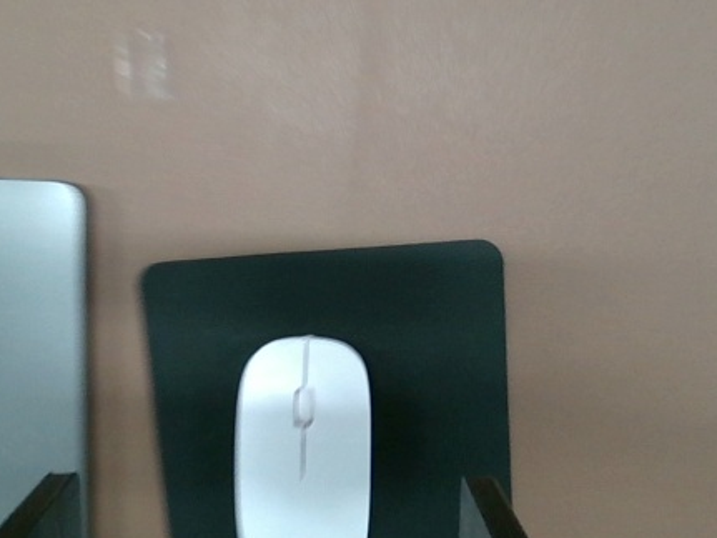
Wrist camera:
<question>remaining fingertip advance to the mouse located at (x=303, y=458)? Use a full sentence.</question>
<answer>For the fingertips to be even with the mouse located at (x=303, y=458), the arm must advance 11.0 centimetres.</answer>
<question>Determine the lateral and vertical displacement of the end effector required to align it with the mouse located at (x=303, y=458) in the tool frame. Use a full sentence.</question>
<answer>Aligning the claw with the mouse located at (x=303, y=458) in the tool frame takes 0.6 centimetres right and 3.9 centimetres down.</answer>
